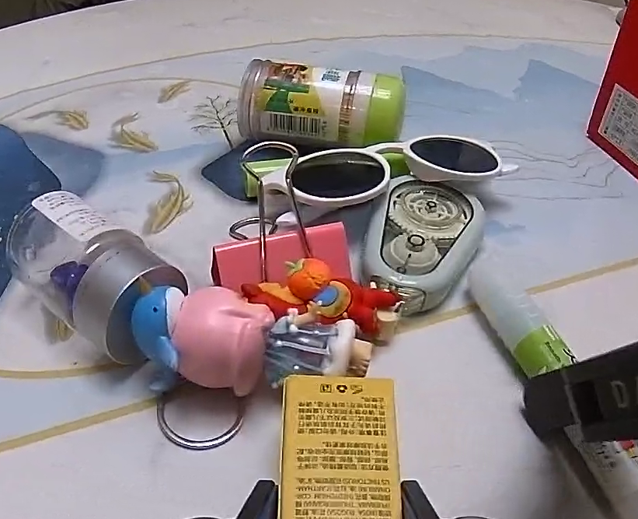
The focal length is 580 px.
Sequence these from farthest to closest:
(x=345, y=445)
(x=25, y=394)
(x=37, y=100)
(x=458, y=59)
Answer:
(x=458, y=59) > (x=37, y=100) > (x=25, y=394) > (x=345, y=445)

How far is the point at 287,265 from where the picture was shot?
0.205 m

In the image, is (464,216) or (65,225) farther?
(464,216)

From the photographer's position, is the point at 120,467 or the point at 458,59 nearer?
the point at 120,467

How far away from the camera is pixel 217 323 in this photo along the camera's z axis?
169 mm

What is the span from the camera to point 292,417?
145mm

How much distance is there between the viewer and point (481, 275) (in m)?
0.231

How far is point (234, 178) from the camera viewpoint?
288 mm

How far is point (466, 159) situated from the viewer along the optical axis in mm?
276

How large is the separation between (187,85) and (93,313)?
0.234 meters

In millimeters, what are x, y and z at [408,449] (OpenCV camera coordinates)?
(29, 61, 180)

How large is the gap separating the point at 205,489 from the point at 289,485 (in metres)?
0.046

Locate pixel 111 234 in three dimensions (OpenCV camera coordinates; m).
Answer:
(-0.071, -0.010, 0.192)

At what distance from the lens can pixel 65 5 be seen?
1.026 meters

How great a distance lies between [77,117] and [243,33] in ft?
0.552

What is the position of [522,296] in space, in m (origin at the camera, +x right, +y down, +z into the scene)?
(0.079, 0.013, 0.216)

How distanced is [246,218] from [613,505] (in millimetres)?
193

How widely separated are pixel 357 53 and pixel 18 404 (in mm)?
344

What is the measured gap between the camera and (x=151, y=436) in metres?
0.178

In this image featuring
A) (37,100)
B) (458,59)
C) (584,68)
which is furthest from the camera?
(584,68)

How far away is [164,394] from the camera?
0.190 metres

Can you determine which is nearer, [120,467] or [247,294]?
[120,467]

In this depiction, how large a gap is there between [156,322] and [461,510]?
110 mm
